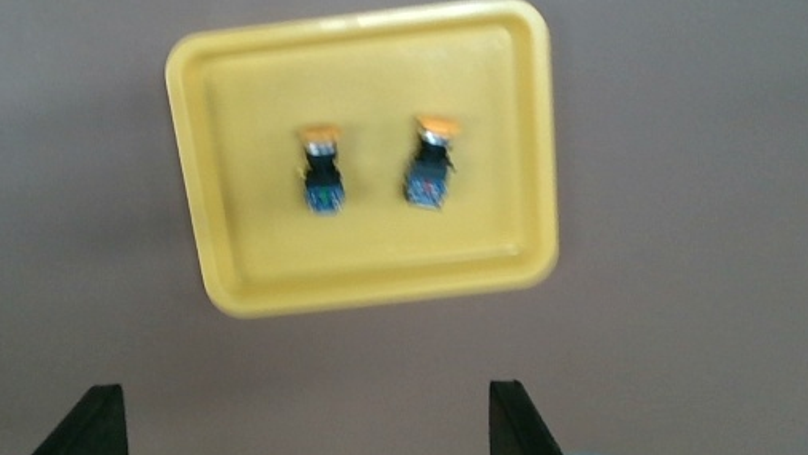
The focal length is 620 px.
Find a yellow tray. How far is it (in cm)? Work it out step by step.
Pixel: (463, 61)
Endpoints: (185, 181), (551, 136)
Span in pixels = sqrt((551 - 185)^2 + (181 - 136)^2) = 369 px
Physical span: about 33.2 cm
Depth = focal length * physical span / span in pixels = 620 * 33.2 / 369 = 55.8 cm
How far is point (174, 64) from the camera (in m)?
0.535
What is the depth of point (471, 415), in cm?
64.3
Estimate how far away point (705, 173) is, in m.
0.581
